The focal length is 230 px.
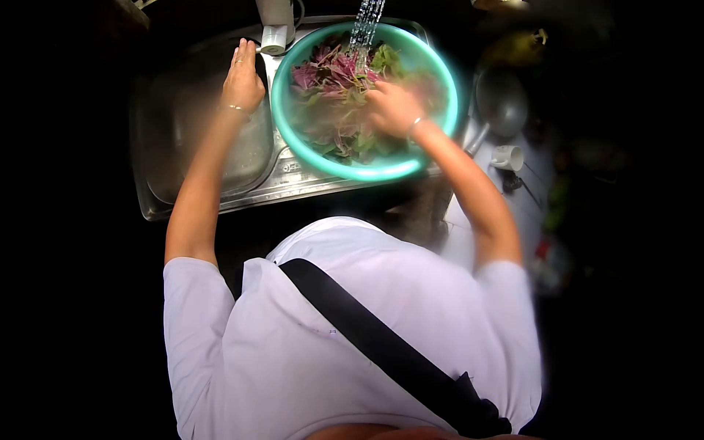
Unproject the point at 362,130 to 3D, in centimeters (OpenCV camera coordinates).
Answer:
(2.3, -16.8, 41.1)

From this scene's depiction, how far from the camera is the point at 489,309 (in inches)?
6.80

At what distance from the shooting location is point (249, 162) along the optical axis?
0.557 metres

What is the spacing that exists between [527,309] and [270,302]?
259 millimetres

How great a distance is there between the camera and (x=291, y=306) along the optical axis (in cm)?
17.4

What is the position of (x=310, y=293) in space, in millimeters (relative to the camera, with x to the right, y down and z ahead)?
(-35, 66, 188)

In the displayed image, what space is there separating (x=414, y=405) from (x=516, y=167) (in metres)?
0.634

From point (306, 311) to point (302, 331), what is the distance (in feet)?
0.075

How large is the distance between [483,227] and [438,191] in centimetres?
34.8

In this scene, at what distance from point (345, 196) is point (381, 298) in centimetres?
117.6

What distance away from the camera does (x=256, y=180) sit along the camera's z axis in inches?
16.84

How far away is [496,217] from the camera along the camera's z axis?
0.276 meters

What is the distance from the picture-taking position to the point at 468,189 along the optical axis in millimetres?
295

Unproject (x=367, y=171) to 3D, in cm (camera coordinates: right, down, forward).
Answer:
(3.0, -7.9, 37.9)

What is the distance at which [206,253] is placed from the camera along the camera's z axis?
0.251 meters

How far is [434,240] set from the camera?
595 millimetres

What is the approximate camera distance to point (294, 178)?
433mm
